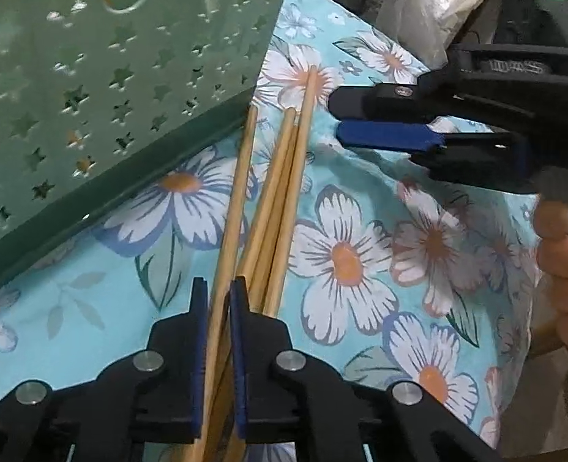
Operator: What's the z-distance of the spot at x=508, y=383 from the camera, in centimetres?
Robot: 17 centimetres
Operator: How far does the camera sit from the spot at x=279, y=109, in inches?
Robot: 8 inches
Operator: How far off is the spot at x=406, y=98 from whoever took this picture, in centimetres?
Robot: 15 centimetres
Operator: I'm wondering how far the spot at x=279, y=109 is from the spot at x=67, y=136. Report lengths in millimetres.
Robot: 132 millimetres
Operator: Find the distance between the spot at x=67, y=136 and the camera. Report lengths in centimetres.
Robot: 10 centimetres
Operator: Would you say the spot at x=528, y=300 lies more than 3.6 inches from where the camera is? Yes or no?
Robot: yes
